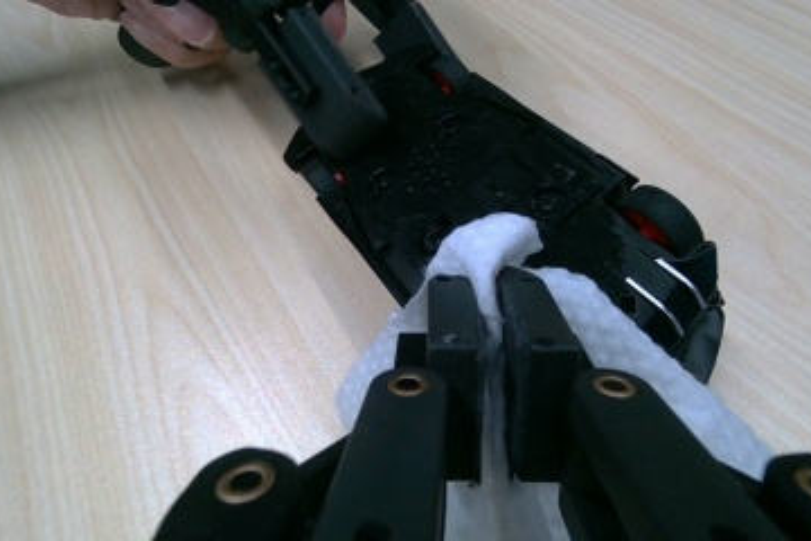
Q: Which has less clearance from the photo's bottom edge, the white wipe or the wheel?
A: the white wipe
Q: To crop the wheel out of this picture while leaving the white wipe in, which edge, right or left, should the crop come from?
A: right
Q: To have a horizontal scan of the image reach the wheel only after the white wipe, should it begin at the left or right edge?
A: left
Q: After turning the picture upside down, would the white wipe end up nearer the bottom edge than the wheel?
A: no
